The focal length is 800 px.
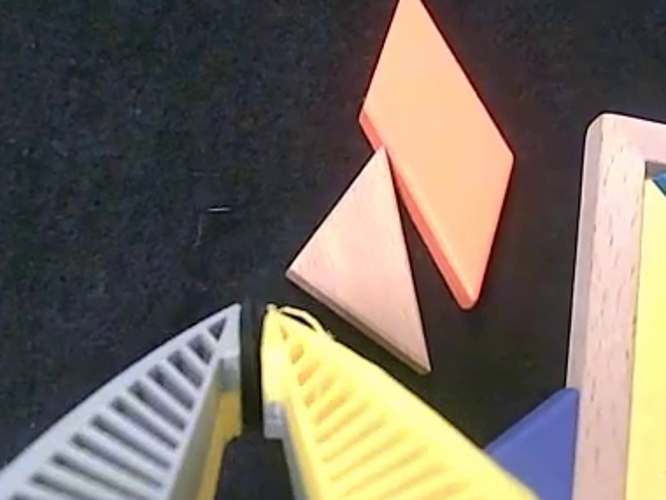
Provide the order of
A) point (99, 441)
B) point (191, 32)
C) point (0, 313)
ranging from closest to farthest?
point (99, 441), point (0, 313), point (191, 32)

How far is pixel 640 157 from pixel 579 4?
1.71 inches

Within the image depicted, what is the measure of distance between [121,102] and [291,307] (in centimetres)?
5.9

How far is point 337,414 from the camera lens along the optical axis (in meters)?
0.108

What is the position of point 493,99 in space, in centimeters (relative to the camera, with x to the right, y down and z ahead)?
(3.7, -3.5, 18.5)

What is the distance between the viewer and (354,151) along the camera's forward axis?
0.582ft

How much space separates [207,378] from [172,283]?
0.055 metres

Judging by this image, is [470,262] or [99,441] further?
[470,262]

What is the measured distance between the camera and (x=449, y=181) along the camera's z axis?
0.560 feet

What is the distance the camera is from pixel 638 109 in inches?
7.43

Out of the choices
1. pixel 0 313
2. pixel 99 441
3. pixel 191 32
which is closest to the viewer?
pixel 99 441

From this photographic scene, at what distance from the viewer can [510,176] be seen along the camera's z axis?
7.09 inches

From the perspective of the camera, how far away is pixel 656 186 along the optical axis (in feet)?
0.580

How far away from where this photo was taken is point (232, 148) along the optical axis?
0.571 feet

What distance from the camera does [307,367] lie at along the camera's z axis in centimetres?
11.9

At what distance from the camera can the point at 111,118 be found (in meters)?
0.172

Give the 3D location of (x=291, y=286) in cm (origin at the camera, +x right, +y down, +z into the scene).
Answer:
(-0.9, 0.8, 16.7)

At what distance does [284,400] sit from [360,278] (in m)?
0.051

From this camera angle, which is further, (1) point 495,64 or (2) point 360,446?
(1) point 495,64

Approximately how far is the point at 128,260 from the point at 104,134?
0.029 meters

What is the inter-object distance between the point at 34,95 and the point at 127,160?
2.6 centimetres

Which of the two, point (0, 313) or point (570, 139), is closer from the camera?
point (0, 313)

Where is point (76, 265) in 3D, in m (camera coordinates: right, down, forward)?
(-0.053, 0.003, 0.163)
